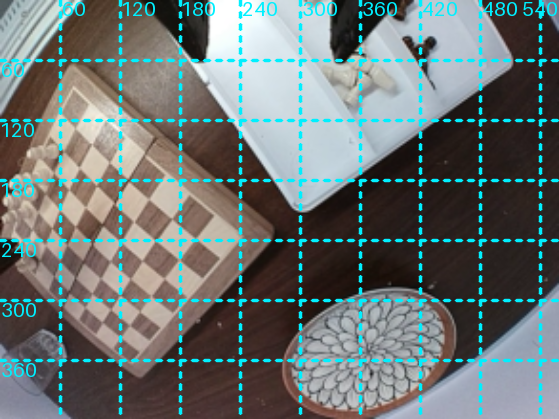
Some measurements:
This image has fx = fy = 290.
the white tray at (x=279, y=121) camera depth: 266 millimeters
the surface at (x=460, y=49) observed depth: 236 millimeters
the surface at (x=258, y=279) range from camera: 306 millimeters
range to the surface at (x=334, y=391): 319 millimeters
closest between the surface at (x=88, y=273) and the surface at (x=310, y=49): The surface at (x=310, y=49)
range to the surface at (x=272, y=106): 263 millimeters
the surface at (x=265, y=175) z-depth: 281 millimeters
